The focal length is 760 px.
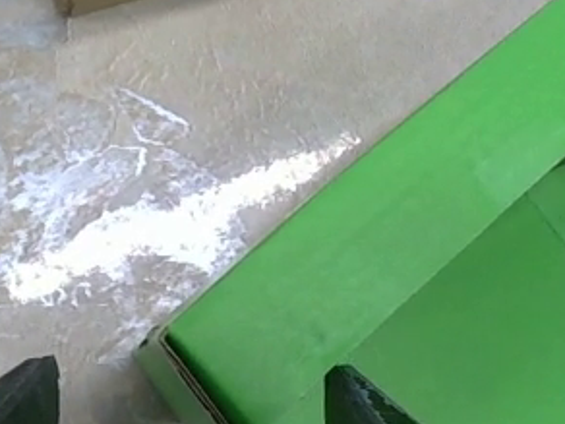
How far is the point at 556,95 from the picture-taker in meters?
0.146

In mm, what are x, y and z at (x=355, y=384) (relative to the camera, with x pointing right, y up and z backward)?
(12, -29, -128)

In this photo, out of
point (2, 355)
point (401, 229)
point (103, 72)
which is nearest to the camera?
point (401, 229)

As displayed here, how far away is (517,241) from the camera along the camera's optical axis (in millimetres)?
232

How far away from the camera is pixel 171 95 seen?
0.695 feet

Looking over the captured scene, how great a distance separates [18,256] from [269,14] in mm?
100

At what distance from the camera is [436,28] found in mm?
240

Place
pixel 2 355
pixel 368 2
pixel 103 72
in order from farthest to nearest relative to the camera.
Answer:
pixel 368 2
pixel 103 72
pixel 2 355

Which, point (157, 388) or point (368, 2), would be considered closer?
point (157, 388)

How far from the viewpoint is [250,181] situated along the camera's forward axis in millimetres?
214

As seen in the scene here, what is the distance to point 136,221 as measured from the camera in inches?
7.97

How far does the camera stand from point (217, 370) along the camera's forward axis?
0.117m

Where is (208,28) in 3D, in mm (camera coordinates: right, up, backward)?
(-22, 52, -219)

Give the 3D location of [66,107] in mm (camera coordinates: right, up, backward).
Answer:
(-59, 28, -203)

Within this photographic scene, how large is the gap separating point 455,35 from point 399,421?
16.0 centimetres

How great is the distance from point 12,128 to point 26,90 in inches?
0.45

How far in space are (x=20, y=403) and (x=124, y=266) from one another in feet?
0.282

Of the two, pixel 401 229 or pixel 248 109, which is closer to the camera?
pixel 401 229

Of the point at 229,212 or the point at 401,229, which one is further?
the point at 229,212

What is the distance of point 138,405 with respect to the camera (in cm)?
19.3

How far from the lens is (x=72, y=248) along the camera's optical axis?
0.196 metres

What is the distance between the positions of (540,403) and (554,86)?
4.45 inches
